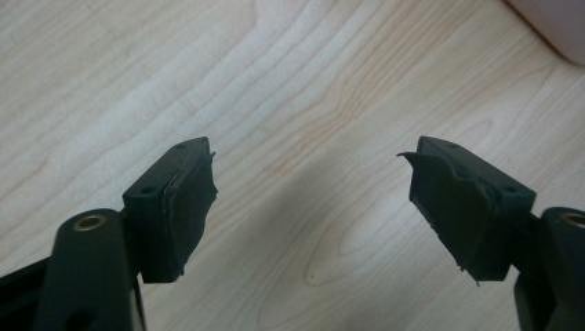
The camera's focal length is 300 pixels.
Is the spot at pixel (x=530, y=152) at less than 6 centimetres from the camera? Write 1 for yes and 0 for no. 0
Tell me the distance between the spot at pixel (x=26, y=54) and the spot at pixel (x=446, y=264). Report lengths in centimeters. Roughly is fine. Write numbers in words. Twenty-three centimetres.
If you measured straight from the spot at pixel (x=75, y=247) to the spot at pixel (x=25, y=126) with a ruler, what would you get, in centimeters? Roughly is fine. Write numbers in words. Thirteen centimetres.
